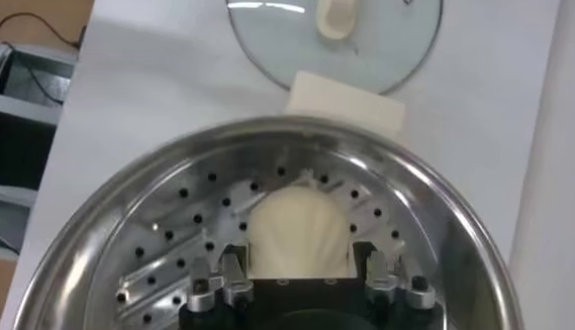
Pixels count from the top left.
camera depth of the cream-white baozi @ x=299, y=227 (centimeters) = 21.9
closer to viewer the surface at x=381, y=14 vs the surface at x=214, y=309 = surface at x=214, y=309
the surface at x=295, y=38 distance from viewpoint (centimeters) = 42.2
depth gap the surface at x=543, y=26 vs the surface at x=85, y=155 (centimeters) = 7.0
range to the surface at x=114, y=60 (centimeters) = 40.0
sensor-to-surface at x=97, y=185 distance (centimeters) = 38.8
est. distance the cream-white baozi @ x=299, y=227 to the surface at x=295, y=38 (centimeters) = 28.5
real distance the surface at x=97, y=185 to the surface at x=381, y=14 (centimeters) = 41.1
